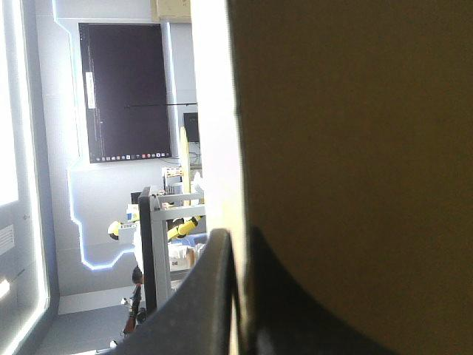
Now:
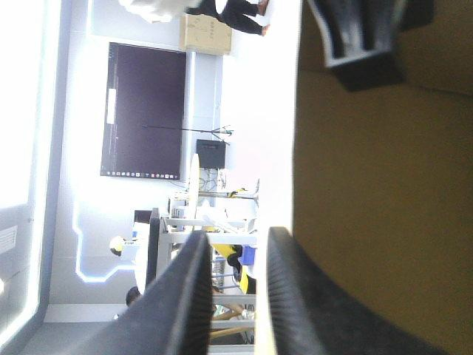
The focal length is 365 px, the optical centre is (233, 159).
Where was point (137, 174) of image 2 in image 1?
[128, 157]
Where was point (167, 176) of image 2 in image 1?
[158, 155]
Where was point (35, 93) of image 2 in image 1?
[9, 86]
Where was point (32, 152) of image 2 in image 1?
[16, 148]
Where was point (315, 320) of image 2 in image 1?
on the gripper
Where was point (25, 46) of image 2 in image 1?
out of view
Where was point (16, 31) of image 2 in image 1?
out of view
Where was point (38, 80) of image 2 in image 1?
[9, 73]
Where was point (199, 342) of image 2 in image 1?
on the gripper
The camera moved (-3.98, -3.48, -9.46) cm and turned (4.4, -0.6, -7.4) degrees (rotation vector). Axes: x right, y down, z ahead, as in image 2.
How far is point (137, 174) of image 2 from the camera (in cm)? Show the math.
Match in image 1: (128, 157)
Lens distortion: small
With the camera's turn undone = (128, 157) rotated by (-4.4, 0.6, 7.4) degrees = (131, 172)
Shift in x = 131 - 137 = -6 px, too small to triangulate
Estimated depth ~ 448.4 cm
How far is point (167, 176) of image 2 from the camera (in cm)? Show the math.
Match in image 1: (158, 155)
Lens distortion: small
With the camera's turn undone = (158, 155) rotated by (-4.4, 0.6, 7.4) degrees = (161, 174)
Shift in x = 161 - 167 = -6 px, too small to triangulate
Estimated depth ~ 454.1 cm
